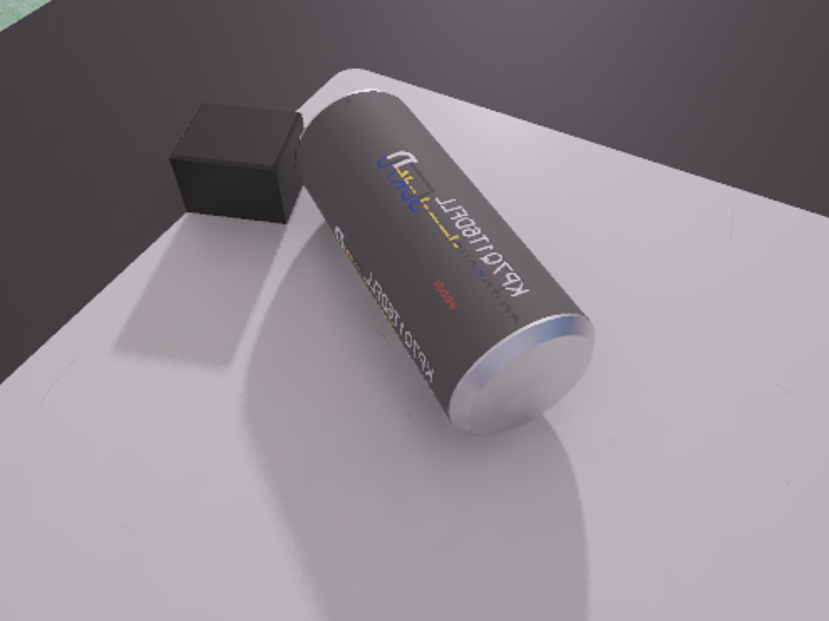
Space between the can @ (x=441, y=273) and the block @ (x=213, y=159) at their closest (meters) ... 0.005 m
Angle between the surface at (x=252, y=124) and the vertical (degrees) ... 90 deg
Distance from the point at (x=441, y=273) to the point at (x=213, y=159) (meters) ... 0.117 m
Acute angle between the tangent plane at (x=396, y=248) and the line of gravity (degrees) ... 46 deg
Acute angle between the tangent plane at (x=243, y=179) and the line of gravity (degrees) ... 0 deg
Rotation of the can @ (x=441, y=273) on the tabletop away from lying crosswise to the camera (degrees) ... 63 deg
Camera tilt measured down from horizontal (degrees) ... 52 deg
